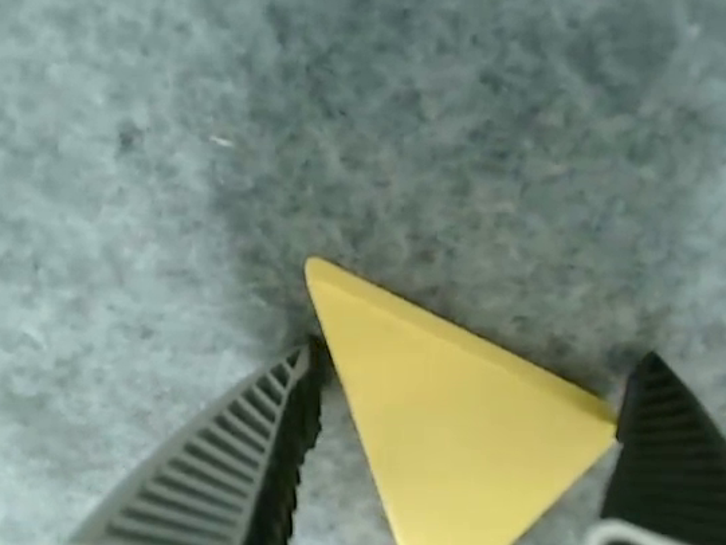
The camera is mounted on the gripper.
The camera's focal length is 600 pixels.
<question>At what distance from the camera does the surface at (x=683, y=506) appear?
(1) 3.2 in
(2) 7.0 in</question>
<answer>(1)</answer>
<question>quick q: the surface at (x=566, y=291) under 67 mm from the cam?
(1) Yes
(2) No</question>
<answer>(2)</answer>
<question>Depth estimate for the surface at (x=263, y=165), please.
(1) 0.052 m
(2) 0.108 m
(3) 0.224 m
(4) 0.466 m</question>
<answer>(2)</answer>
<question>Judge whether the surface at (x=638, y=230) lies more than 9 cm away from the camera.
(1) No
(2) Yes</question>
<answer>(2)</answer>
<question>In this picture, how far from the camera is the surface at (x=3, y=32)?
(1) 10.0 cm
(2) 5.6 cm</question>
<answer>(1)</answer>
